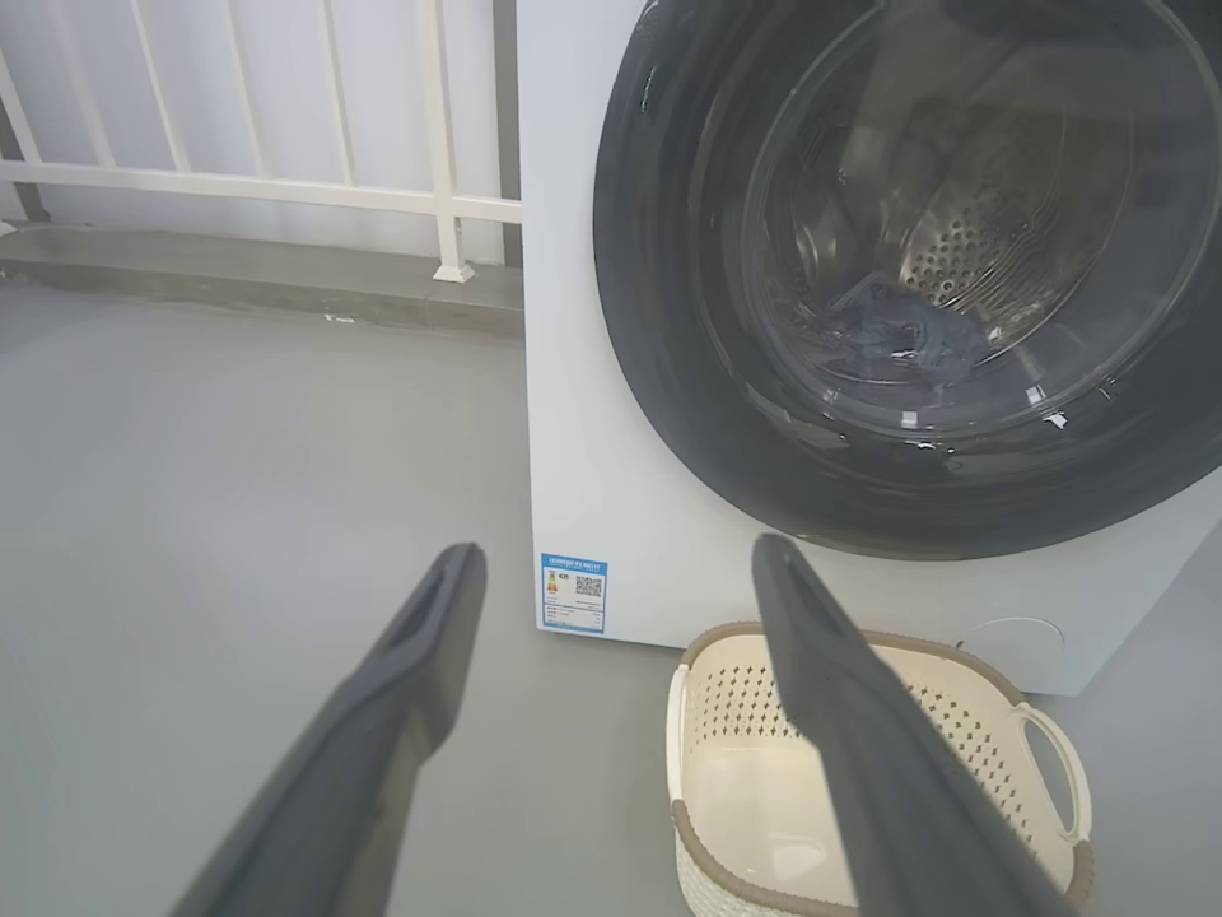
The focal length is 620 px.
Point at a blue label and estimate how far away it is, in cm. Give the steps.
Position in the image: (574, 594)
Edge pixels: (542, 591), (605, 595)
Span in pixels = √((605 - 542)² + (595 - 591)²) = 63 px
Actual span ≈ 6.6 cm
Depth = focal length × actual span / span in pixels = 620 × 6.6 / 63 = 65.0 cm
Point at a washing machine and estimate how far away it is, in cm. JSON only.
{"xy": [574, 381], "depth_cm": 49.3}
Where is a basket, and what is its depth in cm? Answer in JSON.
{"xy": [1007, 753], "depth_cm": 50.4}
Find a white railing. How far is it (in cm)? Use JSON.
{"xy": [203, 185], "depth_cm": 124.7}
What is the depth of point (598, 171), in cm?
38.0
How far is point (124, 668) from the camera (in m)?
0.626
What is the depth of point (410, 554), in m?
0.787
